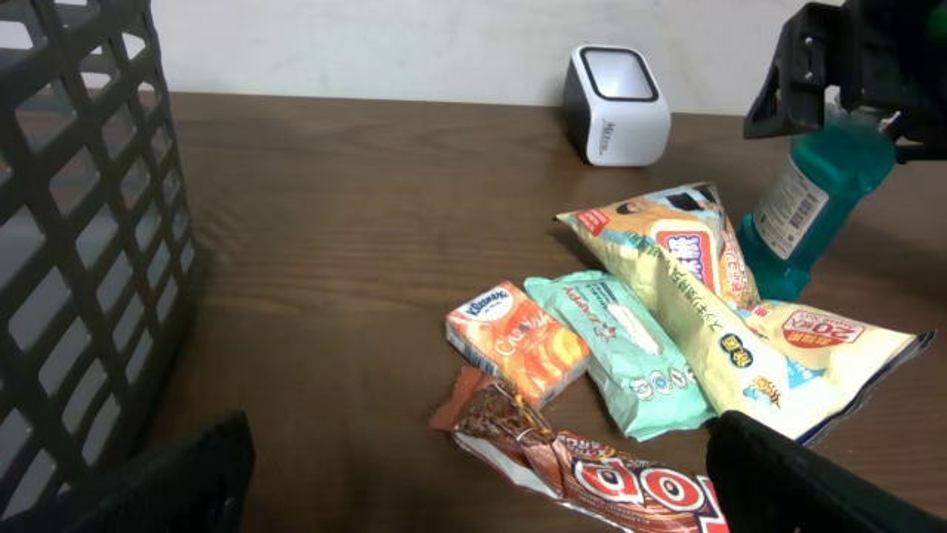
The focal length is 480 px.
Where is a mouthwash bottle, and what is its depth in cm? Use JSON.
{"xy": [839, 165], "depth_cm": 28.9}
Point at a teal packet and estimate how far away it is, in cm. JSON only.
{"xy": [639, 369], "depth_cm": 26.8}
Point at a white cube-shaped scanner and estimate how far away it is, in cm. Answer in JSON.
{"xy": [613, 98], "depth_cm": 48.2}
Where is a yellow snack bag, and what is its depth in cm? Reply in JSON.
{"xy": [787, 360], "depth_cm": 25.8}
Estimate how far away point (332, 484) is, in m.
0.23
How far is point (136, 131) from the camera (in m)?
0.20
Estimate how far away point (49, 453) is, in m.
0.16
